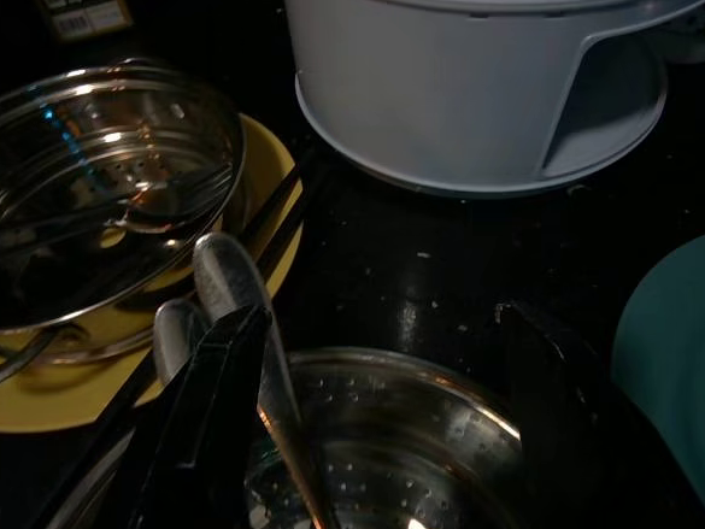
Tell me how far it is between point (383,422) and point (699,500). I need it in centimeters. 13.7 centimeters
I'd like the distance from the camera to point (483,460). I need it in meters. 0.181 meters
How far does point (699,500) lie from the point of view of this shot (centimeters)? 6.3 centimeters
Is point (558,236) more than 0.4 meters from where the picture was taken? nope
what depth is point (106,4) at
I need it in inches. 15.5 inches
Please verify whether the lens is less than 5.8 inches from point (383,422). nope
